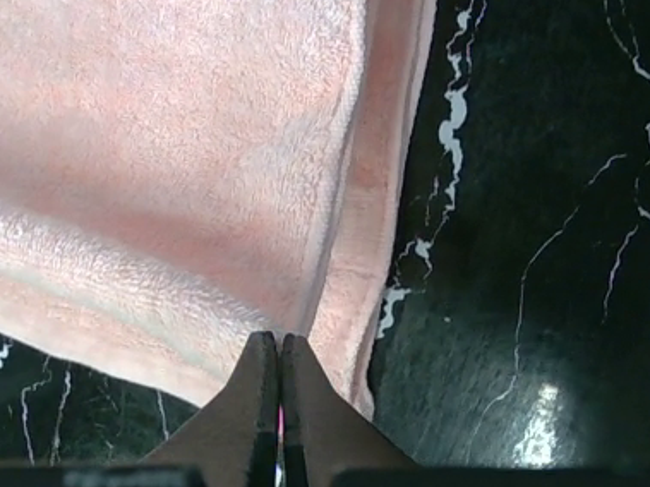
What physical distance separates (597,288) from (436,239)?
0.050m

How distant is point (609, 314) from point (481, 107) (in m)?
0.072

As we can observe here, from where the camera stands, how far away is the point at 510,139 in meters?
0.206

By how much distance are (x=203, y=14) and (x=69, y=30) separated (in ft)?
0.187

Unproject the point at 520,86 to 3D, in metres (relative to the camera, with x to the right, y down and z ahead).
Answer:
(0.058, -0.046, 0.203)

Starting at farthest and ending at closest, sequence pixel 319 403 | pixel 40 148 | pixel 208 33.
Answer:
pixel 40 148, pixel 208 33, pixel 319 403

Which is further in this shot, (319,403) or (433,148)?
(433,148)

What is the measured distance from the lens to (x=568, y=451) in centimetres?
20.6

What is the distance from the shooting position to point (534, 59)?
20.1 centimetres

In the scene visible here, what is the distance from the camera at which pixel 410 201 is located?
0.723 ft

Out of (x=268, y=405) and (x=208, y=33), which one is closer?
(x=268, y=405)

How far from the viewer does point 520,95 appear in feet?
0.668

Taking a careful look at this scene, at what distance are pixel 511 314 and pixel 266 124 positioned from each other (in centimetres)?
9.5

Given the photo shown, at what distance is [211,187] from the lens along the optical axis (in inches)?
8.12

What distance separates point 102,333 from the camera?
0.262 m

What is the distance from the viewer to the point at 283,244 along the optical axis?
188mm

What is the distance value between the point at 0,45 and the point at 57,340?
0.389 feet

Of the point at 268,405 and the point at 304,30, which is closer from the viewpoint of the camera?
the point at 268,405

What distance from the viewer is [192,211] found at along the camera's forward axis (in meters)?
0.206

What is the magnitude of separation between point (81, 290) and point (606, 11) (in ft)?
0.554

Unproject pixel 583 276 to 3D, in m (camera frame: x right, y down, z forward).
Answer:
(0.076, 0.010, 0.200)

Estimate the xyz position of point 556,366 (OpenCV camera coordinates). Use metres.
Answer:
(0.070, 0.037, 0.206)

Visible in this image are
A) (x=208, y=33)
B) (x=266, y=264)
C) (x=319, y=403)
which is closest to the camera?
(x=319, y=403)
